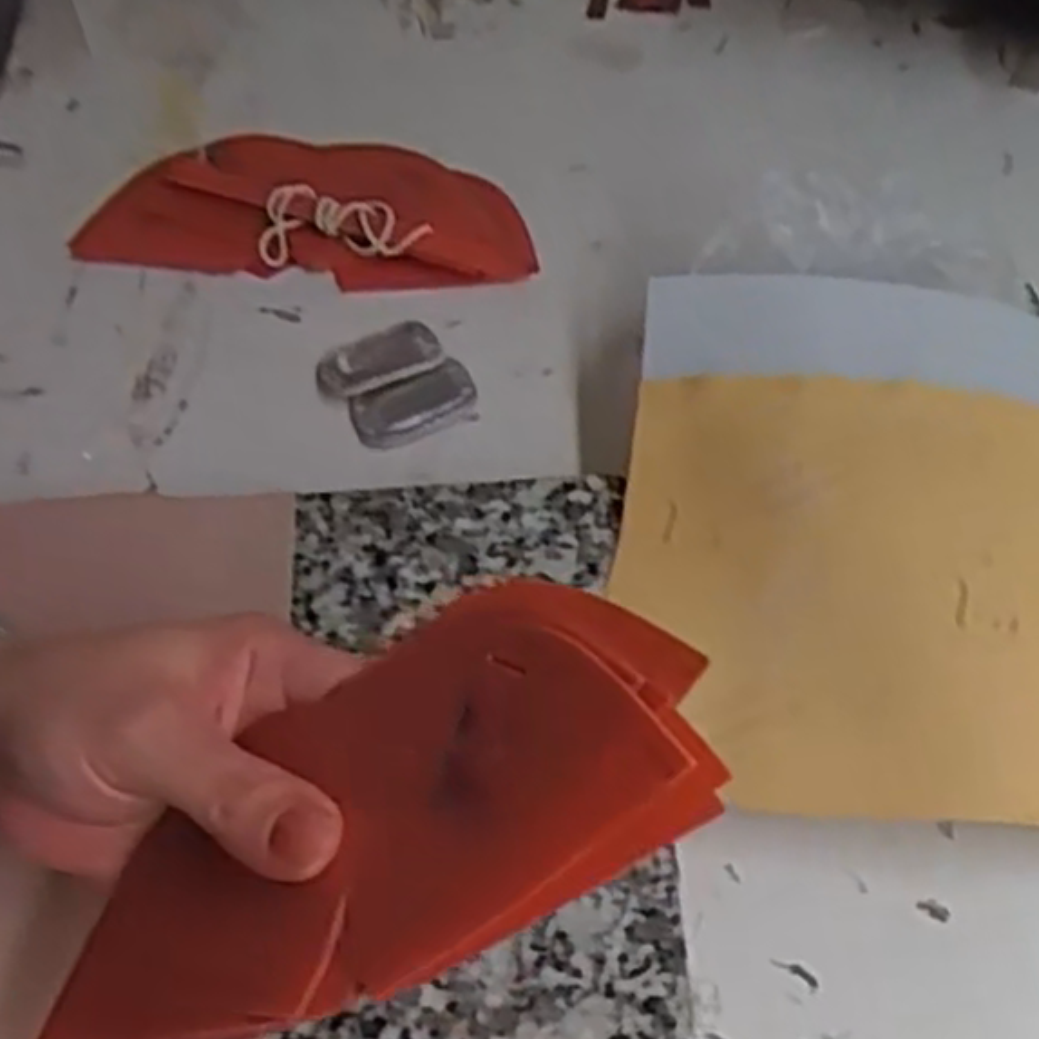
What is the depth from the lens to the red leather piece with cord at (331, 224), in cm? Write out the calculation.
Edges: (75, 232), (537, 268)
True size parallel to the image plane ≈ 20.2 cm
Apparent size = √((537 - 75)² + (268 - 232)²) = 463 px
Focal length ≈ 1290 px
Distance = focal length × true size / apparent size = 1290 × 20.2 / 463 = 56.3 cm
